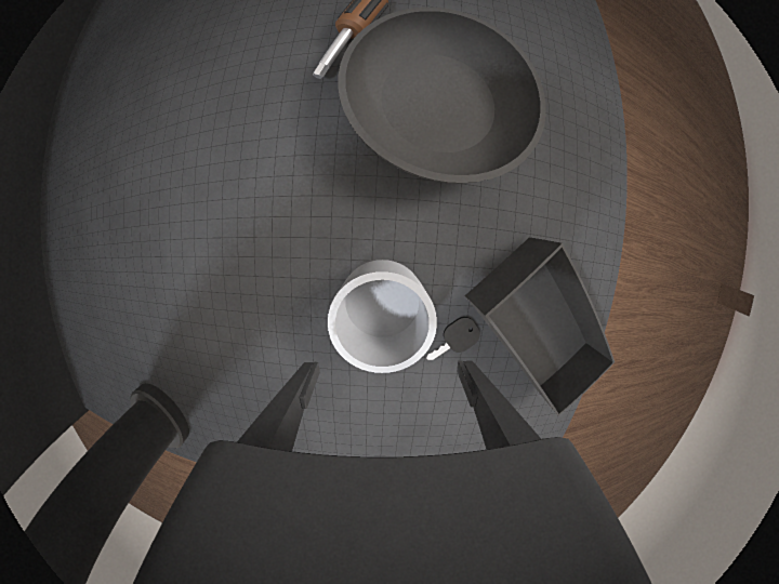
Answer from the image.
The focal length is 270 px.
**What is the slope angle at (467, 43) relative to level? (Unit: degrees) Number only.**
46

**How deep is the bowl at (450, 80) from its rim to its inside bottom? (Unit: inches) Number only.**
1.2

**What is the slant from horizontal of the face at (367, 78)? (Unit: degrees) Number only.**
41

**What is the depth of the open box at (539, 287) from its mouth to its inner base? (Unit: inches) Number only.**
1.7

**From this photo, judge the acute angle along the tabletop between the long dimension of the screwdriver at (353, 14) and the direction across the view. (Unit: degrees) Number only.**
65

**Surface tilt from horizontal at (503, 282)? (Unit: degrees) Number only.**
90

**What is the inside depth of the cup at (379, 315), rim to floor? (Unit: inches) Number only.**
1.7

